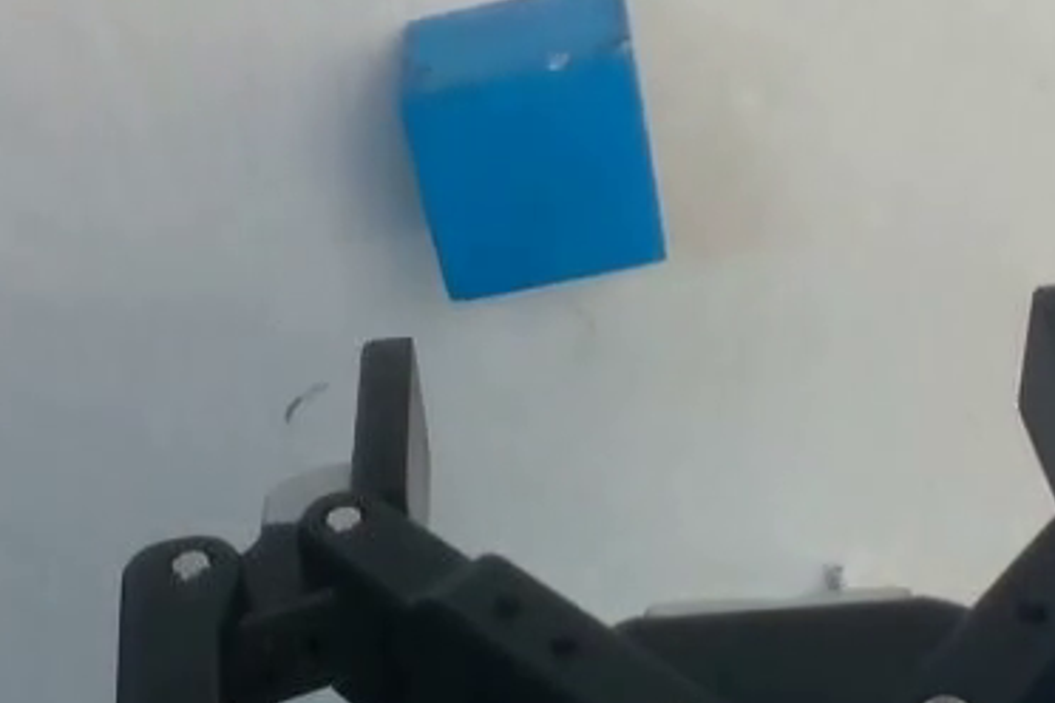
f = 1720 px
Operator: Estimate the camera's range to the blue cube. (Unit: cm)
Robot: 36.2
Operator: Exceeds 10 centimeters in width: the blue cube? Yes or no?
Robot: no
